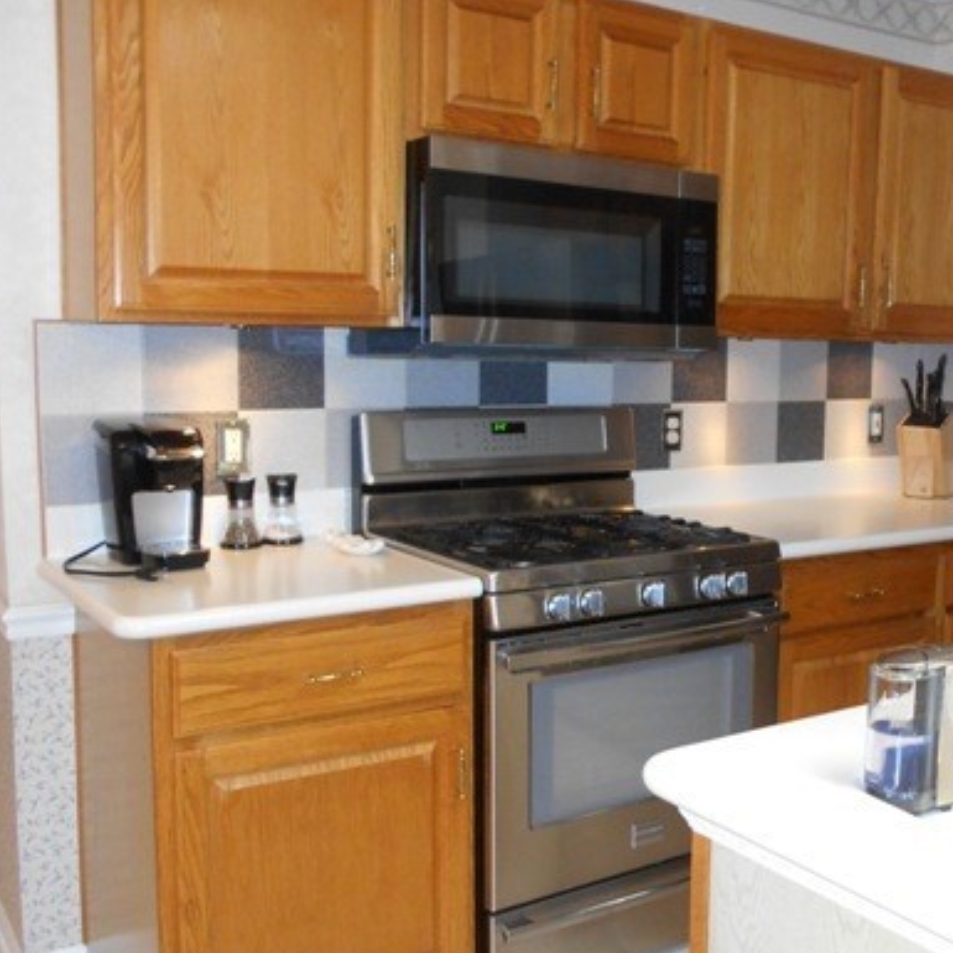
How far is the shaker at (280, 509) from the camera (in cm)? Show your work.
Edge pixels: (278, 473), (283, 545)
True span ≈ 16.1 cm
Span in pixels = √((283 - 278)² + (545 - 473)²) = 72 px
Focal length ≈ 1190 px
Depth = focal length × true span / span in pixels = 1190 × 16.1 / 72 = 266.1 cm
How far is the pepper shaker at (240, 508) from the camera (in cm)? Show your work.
Edge pixels: (237, 475), (240, 550)
True span ≈ 16.1 cm
Span in pixels = √((240 - 237)² + (550 - 475)²) = 75 px
Depth = focal length × true span / span in pixels = 1190 × 16.1 / 75 = 255.5 cm
